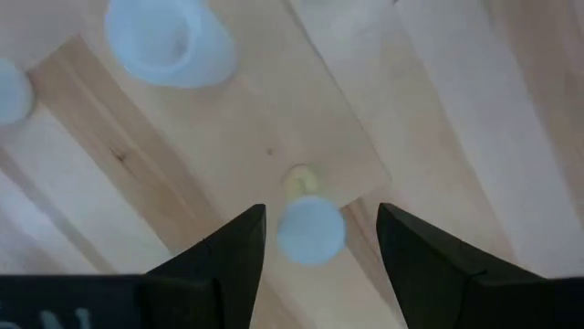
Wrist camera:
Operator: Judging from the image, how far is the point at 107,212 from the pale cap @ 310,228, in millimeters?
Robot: Approximately 129 millimeters.
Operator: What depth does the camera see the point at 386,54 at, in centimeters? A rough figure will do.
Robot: The camera is 16 centimeters from the point at 386,54.
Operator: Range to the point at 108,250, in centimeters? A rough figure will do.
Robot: Roughly 18 centimeters.
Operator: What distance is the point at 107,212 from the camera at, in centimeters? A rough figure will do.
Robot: Approximately 17 centimeters.
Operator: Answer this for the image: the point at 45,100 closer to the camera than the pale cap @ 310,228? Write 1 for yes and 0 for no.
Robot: 0
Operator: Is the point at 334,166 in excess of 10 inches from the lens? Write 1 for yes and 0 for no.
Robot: 0
